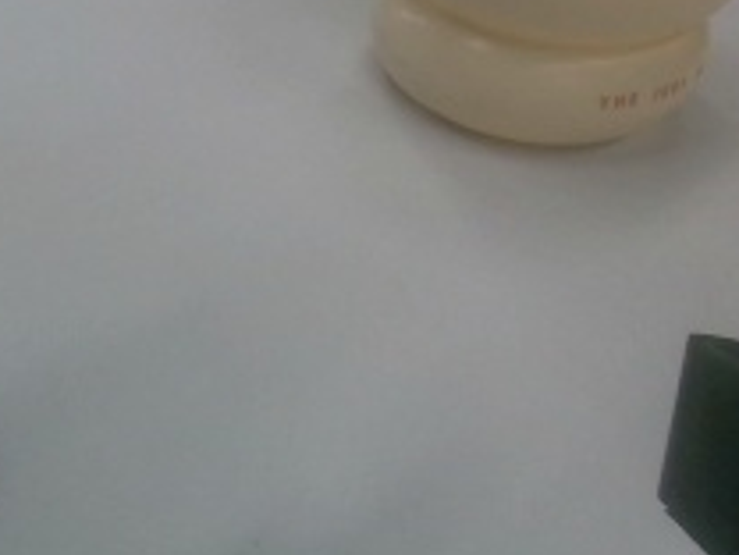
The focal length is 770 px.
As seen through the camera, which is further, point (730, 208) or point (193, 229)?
point (730, 208)

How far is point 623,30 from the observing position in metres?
0.216

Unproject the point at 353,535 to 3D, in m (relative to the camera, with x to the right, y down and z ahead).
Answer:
(-0.003, 0.051, 0.150)

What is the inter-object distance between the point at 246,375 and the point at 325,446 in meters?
0.025

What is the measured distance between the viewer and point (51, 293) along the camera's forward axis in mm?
182

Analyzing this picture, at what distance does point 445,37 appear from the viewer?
0.756ft

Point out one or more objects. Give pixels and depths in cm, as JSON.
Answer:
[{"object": "cream ribbed cup", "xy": [566, 12], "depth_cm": 21.2}]

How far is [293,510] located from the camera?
0.152 metres

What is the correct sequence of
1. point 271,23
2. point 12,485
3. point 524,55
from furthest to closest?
point 271,23 → point 524,55 → point 12,485

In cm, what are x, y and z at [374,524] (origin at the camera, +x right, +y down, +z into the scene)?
(0.1, 4.9, 15.3)

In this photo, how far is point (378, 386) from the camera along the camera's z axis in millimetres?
177

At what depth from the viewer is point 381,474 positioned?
0.528ft

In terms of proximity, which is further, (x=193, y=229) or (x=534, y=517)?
(x=193, y=229)

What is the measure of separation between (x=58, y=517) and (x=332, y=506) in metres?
0.055

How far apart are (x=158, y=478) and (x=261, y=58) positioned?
165 mm

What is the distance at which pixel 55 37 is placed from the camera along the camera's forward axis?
0.263 metres

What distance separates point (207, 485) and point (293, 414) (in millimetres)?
25

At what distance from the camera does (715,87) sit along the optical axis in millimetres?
287
